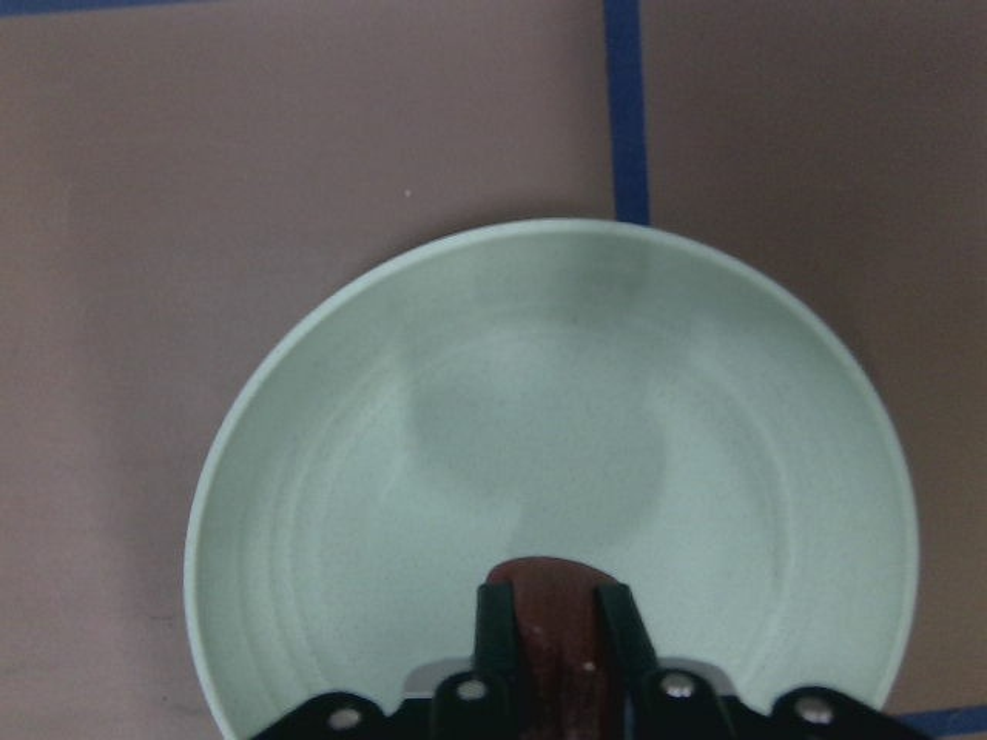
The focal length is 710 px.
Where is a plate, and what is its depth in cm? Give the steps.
Pixel: (602, 393)
Opposite edges: (198, 488), (900, 452)
Span in the image = √((900 - 198)² + (488 - 452)²) = 703 px
True span ≈ 18.7 cm
Distance from the camera = focal length · true span / span in the image = 710 · 18.7 / 703 = 18.9 cm
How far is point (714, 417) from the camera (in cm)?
21.1
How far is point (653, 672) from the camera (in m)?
0.116
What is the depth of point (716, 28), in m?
0.199
